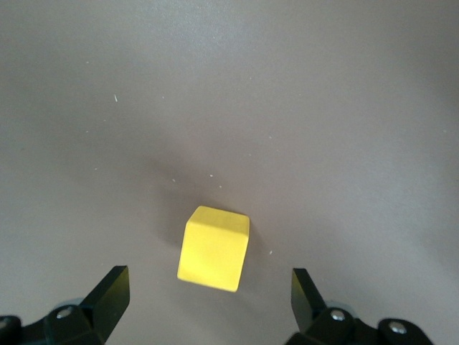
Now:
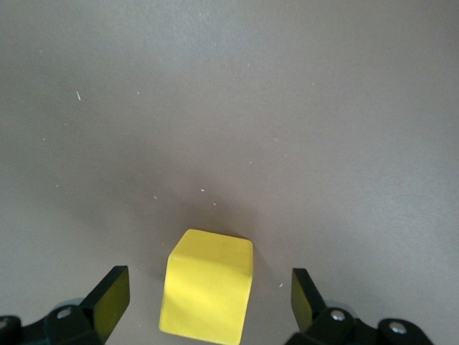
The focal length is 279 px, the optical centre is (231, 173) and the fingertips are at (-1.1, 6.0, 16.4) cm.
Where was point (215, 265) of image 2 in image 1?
[220, 230]
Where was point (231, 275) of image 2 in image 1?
[232, 237]
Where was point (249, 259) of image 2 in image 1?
[246, 227]
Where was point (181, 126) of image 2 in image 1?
[196, 125]
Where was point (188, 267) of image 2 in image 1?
[201, 231]
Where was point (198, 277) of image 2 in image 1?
[207, 238]
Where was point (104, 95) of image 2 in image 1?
[136, 98]
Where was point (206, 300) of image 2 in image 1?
[213, 255]
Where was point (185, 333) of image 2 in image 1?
[196, 281]
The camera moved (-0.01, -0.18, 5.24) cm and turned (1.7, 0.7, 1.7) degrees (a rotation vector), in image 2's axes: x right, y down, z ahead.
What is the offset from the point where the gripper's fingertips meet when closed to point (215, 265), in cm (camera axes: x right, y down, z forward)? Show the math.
Same point in image 1: (220, 230)
Lens distortion: small
With the camera's turn undone = (220, 230) rotated by (-1.7, -0.7, -1.7) degrees = (218, 239)
Shift in y = 239 − 265 = -26 px
Pixels from centre = 239 − 173 = 66 px
Depth = (focal length × move down − pixels from centre × move ahead) / shift = (279 × (-0.18) − 66 × 5.24) / (-26) = (-50.22 − 345.84) / (-26) = -396.06 / (-26) = 15.2 cm
Right of the camera = (x − centre x) × depth / focal length = (215 − 231) × 15.2 / 279 = -0.9 cm
Down from the camera = (y − centre y) × depth / focal length = (265 − 173) × 15.2 / 279 = 5.0 cm
From the fingertips = (right, down, depth) − fingertips = (-0.9, 5.0, 15.2) − (-1.1, 6.0, 16.4) = (0.2, -1.0, -1.2) cm
Is that point where the fingertips would close? maybe
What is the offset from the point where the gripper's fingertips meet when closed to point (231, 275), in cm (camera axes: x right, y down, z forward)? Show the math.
Same point in image 1: (232, 237)
Lens distortion: small
With the camera's turn undone = (232, 237) rotated by (-1.7, -0.7, -1.7) degrees = (231, 246)
Shift in y = 246 − 275 = -29 px
Pixels from centre = 246 − 173 = 73 px
Depth = (focal length × move down − pixels from centre × move ahead) / shift = (279 × (-0.18) − 73 × 5.24) / (-29) = (-50.22 − 382.52) / (-29) = -432.74 / (-29) = 14.9 cm
Right of the camera = (x − centre x) × depth / focal length = (231 − 231) × 14.9 / 279 = 0.0 cm
Down from the camera = (y − centre y) × depth / focal length = (275 − 173) × 14.9 / 279 = 5.4 cm
From the fingertips = (right, down, depth) − fingertips = (0.0, 5.4, 14.9) − (-1.1, 6.0, 16.4) = (1.1, -0.6, -1.5) cm
Is that point where the fingertips would close? yes
